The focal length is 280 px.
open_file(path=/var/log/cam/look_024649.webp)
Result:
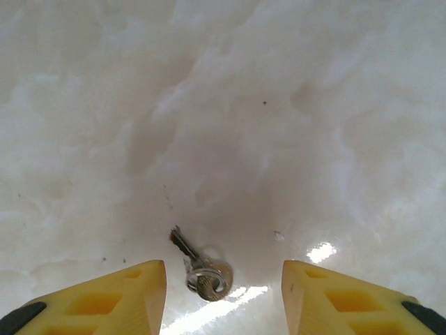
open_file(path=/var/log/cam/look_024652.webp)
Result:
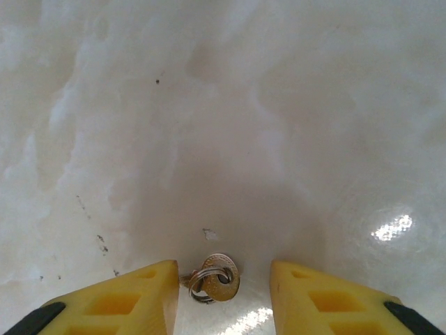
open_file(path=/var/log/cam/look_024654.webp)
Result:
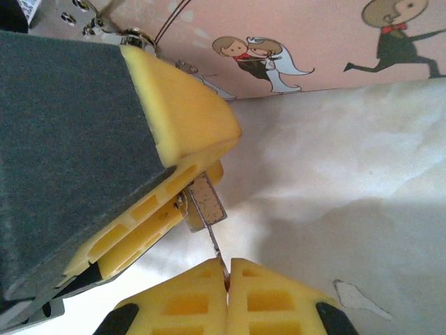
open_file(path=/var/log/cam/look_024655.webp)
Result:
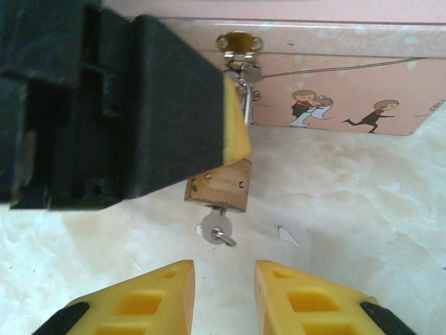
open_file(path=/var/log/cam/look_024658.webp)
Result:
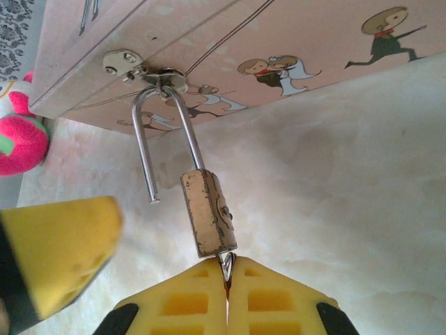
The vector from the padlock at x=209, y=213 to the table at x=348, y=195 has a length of 6.4 cm.
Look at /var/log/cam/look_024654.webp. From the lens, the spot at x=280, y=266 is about 9.8 cm away.
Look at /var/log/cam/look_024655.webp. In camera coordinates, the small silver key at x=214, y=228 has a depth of 12.5 cm.
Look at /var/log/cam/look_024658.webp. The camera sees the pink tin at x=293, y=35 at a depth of 9.5 cm.
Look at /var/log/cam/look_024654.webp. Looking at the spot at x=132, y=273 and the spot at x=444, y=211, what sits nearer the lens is the spot at x=444, y=211.
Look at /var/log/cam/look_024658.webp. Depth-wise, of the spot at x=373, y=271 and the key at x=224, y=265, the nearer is the key at x=224, y=265.
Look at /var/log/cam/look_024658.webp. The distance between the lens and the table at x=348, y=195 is 11.5 cm.
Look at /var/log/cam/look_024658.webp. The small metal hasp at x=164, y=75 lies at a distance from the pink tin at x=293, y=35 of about 5.5 cm.
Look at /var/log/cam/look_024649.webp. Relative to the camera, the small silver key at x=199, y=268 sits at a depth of 11.3 cm.
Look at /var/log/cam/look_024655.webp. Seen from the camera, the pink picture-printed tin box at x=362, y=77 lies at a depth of 14.3 cm.
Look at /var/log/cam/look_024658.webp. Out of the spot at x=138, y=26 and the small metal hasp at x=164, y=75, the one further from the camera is the small metal hasp at x=164, y=75.
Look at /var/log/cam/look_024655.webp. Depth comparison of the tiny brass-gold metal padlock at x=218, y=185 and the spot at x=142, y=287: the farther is the tiny brass-gold metal padlock at x=218, y=185.
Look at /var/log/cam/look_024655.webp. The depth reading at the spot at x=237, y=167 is 13.1 cm.
